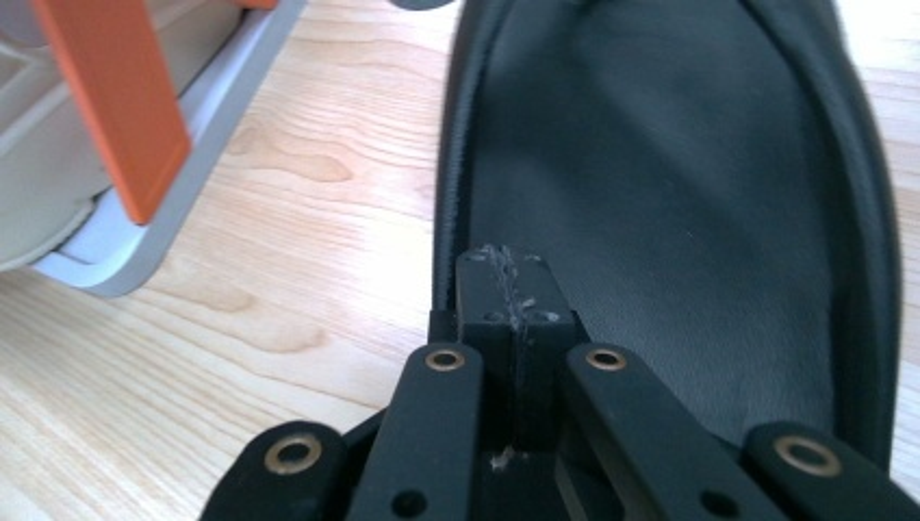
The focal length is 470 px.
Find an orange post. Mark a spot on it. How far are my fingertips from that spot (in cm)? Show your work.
Where the fingertips would meet: at (496, 287), depth ≈ 11.2 cm
Orange post: at (100, 35), depth ≈ 14.8 cm
Forward = object depth - fingertip depth = 14.8 - 11.2 = 3.6 cm
Right of the fingertips ≈ -12.2 cm
Down from the fingertips ≈ -7.8 cm
Total distance = sqrt(forward^2 + right^2 + down^2) = sqrt(3.6^2 + (-12.2)^2 + (-7.8)^2) = 14.9 cm
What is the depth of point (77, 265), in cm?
18.3
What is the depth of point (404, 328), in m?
0.153
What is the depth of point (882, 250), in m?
0.104
